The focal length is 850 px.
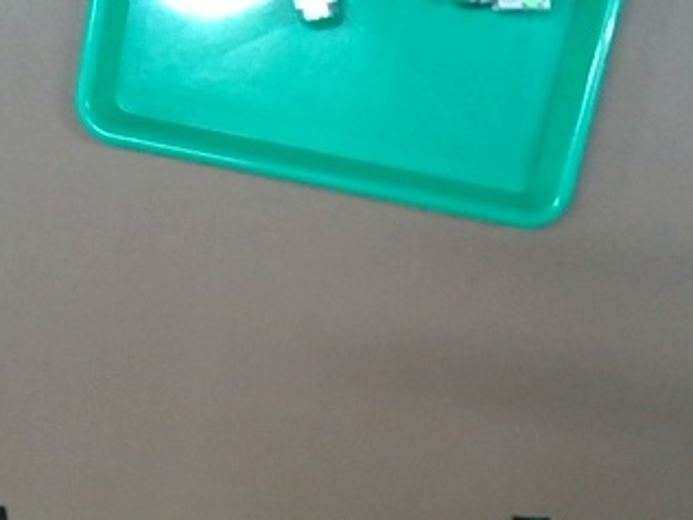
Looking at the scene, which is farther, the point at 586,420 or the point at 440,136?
the point at 586,420

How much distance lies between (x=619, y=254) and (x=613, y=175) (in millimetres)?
56

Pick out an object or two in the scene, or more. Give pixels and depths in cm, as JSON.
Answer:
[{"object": "green tray", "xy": [394, 105], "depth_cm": 58.0}]

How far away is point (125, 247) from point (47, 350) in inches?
3.88

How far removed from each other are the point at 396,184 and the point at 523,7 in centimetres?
13.9

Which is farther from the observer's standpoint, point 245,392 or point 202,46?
point 245,392

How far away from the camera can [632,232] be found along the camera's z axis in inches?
23.65

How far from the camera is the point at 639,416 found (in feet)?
2.067

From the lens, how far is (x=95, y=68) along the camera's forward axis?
55.5 centimetres

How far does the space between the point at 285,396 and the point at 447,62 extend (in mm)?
264

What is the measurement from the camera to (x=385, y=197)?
0.574 m

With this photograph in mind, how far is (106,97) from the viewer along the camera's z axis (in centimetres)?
56.8

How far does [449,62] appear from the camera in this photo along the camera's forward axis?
0.574m

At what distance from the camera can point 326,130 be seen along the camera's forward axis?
583 mm

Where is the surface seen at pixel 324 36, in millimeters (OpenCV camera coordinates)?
(-15, -151, 569)

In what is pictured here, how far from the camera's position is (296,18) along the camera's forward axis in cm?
56.6

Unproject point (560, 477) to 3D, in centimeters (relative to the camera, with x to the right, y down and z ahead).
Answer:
(15.9, 16.2, 63.9)
